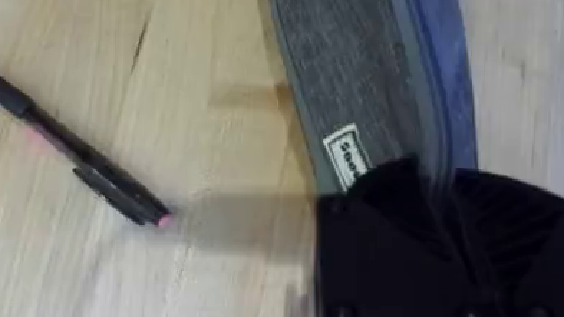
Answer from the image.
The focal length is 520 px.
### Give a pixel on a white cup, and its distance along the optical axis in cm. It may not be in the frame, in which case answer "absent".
absent

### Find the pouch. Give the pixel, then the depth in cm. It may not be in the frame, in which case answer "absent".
(355, 38), 20.9 cm

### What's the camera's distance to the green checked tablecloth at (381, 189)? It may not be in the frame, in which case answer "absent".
absent

